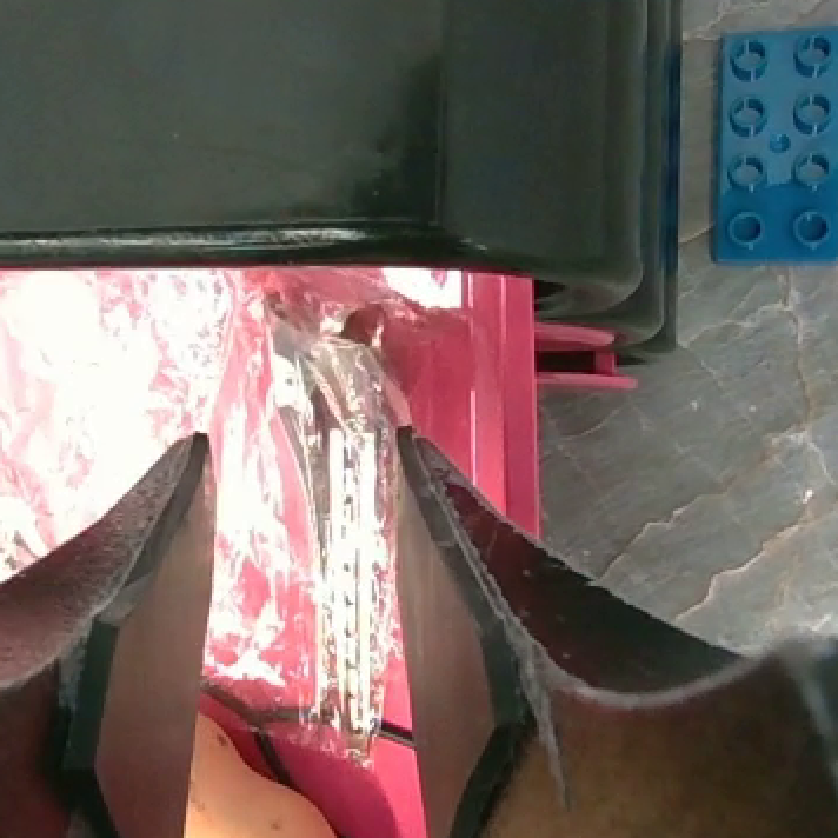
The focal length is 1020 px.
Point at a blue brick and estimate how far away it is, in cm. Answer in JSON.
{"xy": [777, 142], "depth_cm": 27.3}
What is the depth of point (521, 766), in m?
0.064
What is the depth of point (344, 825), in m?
0.193
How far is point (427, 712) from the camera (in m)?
0.116
